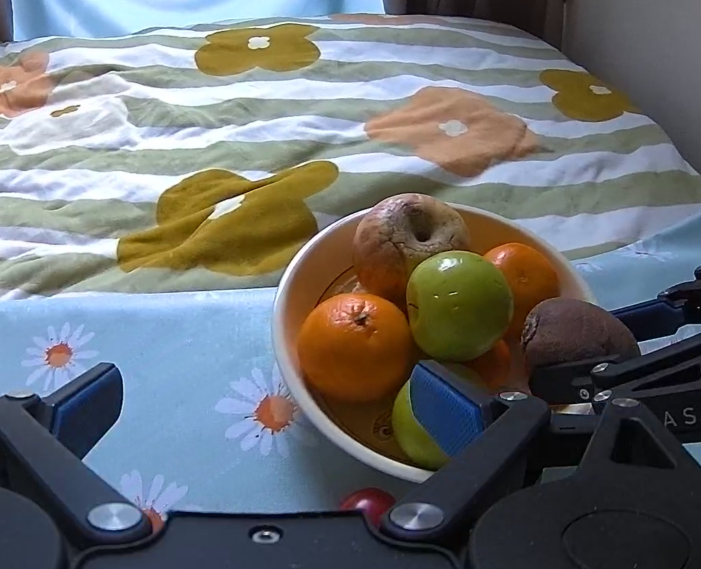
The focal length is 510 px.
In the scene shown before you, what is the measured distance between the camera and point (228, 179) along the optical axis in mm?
711

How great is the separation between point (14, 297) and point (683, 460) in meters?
0.660

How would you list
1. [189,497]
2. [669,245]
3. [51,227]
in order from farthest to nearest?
[51,227], [669,245], [189,497]

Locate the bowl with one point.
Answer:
(298,257)

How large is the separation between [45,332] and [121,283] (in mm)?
260

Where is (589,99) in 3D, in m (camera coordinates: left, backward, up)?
(-0.506, -0.925, 0.364)

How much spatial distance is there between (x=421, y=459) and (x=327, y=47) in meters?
0.951

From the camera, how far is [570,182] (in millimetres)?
736

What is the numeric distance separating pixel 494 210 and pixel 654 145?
15.07 inches

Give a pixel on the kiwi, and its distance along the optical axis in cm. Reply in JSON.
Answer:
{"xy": [577, 333], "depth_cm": 21.4}

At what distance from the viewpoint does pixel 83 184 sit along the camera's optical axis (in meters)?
0.699

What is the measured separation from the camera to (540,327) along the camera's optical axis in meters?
0.226

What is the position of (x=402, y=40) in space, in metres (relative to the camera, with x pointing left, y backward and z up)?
(-0.131, -1.040, 0.534)

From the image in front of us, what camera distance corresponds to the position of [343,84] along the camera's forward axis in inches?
35.83

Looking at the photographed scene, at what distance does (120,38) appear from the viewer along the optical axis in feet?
3.330

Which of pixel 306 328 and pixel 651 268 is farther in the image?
pixel 651 268

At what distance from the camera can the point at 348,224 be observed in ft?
1.097

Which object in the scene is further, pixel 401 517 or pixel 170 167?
pixel 170 167

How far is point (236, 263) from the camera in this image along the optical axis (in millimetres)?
590

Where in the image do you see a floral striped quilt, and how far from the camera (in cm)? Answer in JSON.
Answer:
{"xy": [136, 147], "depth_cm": 77.0}
